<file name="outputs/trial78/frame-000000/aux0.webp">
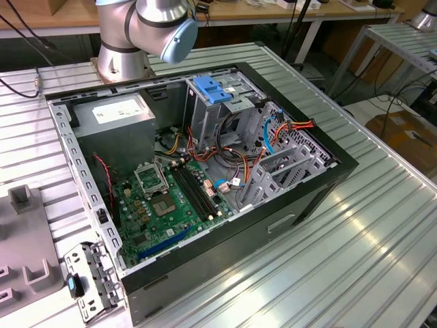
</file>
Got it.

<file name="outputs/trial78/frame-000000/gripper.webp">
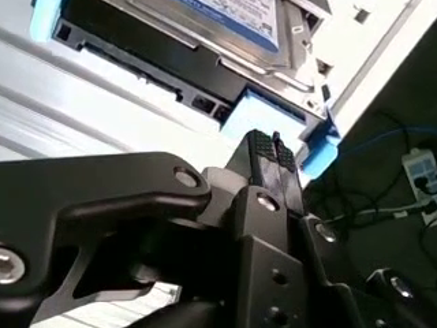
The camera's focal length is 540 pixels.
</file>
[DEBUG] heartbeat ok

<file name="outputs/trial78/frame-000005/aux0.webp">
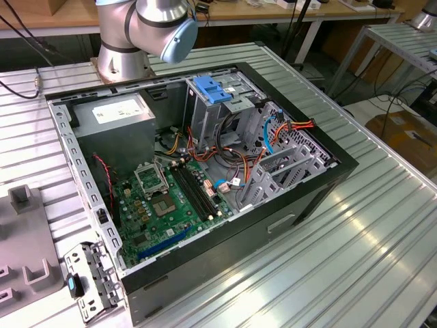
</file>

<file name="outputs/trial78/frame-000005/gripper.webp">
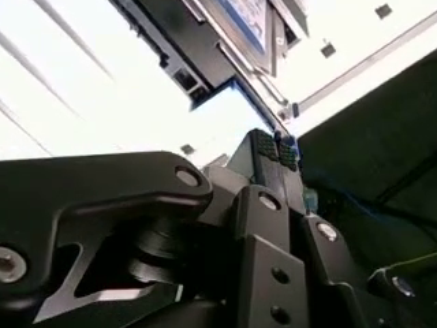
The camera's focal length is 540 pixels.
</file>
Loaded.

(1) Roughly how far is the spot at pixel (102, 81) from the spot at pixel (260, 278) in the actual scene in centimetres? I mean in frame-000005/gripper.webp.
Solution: Around 30.2 cm.
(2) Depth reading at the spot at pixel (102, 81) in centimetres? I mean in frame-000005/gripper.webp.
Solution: Maybe 37.0 cm.
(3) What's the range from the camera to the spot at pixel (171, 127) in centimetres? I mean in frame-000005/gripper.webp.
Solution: Estimated at 38.7 cm.
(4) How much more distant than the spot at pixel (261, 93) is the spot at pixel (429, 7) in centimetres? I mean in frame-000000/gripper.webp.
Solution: By about 13.4 cm.
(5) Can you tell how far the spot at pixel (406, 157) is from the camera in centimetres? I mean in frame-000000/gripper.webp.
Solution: 134.5 cm.
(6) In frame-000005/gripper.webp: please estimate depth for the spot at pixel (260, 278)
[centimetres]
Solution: Looks like 9.0 cm.
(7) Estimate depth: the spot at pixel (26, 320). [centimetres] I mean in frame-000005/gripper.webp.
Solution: Its depth is about 7.2 cm.
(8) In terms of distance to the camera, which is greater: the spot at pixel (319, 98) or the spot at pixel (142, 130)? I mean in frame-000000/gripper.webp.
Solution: The farther one is the spot at pixel (142, 130).
